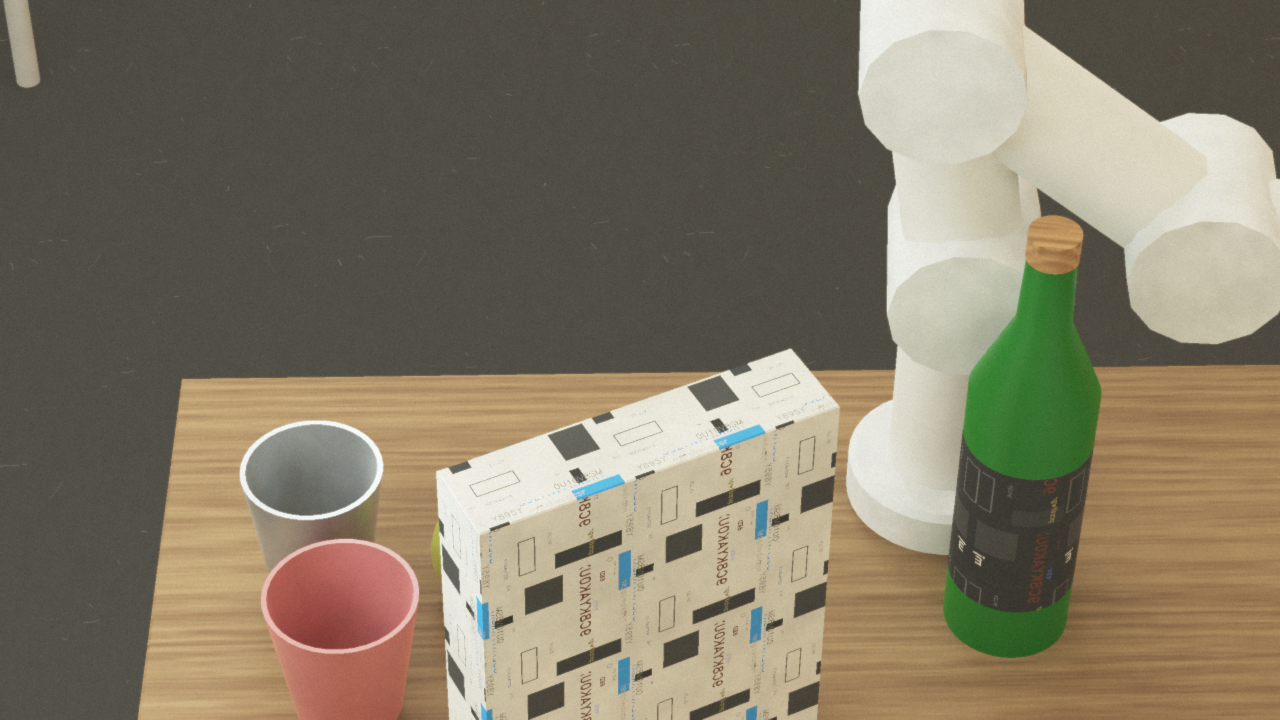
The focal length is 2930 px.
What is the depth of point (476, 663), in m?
1.54
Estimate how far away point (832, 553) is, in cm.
183.4
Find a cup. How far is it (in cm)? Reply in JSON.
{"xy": [340, 615], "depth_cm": 173.7}
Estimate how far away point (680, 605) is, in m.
1.57
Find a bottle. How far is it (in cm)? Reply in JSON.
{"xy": [1025, 462], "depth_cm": 166.1}
